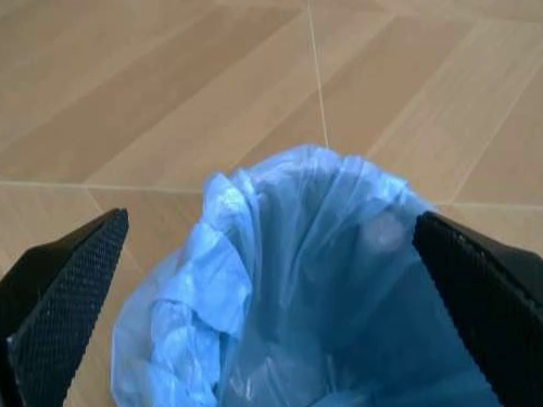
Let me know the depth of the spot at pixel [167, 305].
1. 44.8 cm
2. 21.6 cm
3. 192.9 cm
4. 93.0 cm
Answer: 2. 21.6 cm
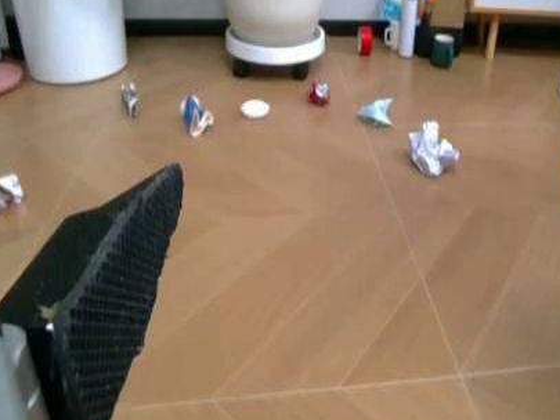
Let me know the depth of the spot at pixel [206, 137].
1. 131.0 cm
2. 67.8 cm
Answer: 1. 131.0 cm
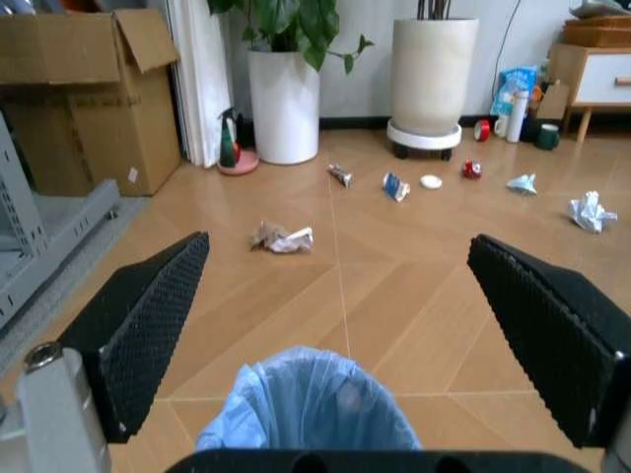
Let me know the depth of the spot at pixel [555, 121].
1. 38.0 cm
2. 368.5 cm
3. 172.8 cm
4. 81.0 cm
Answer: 3. 172.8 cm
